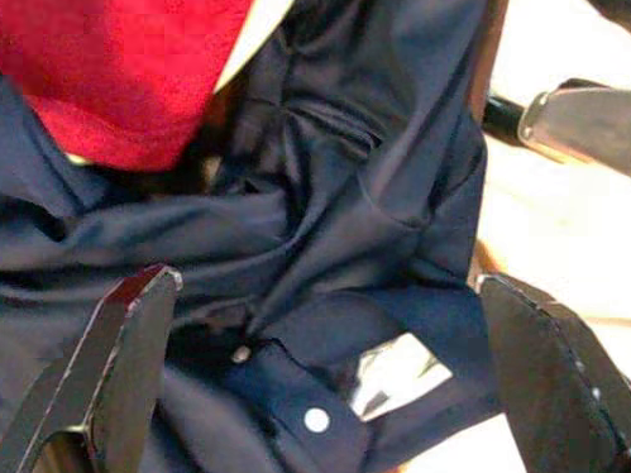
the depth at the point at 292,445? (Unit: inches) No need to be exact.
9
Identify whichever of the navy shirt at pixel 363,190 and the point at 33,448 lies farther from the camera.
navy shirt at pixel 363,190
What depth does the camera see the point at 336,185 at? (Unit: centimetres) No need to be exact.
22
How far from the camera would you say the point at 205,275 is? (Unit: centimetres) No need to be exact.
22
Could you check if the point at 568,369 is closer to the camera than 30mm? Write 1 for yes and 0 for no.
0
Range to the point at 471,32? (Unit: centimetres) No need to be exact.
20
